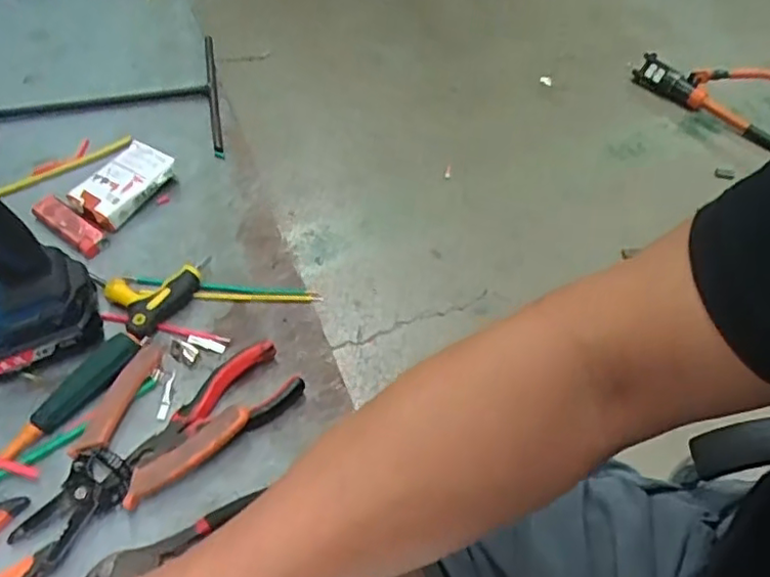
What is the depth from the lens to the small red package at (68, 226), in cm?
56.2
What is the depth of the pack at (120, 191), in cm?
58.3
